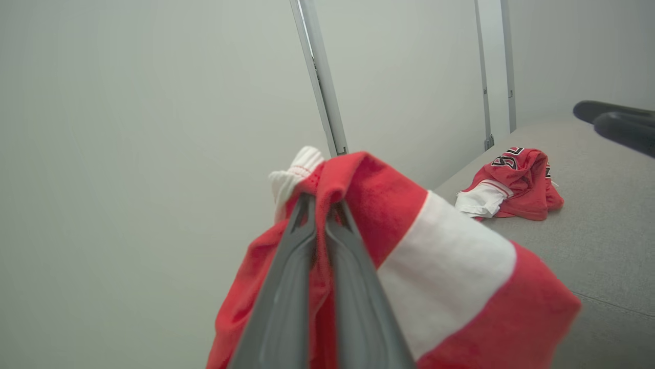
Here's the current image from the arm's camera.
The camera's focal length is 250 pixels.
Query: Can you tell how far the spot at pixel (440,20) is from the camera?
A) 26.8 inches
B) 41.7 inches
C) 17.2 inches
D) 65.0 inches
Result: B
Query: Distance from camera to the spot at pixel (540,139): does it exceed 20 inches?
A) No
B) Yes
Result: B
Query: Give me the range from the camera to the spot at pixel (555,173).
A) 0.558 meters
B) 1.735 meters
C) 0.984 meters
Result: A
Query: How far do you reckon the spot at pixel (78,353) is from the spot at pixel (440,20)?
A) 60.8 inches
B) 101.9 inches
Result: A
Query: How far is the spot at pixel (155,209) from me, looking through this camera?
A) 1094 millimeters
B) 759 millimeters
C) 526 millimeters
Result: C
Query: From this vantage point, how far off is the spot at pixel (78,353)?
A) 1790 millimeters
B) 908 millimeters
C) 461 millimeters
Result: C
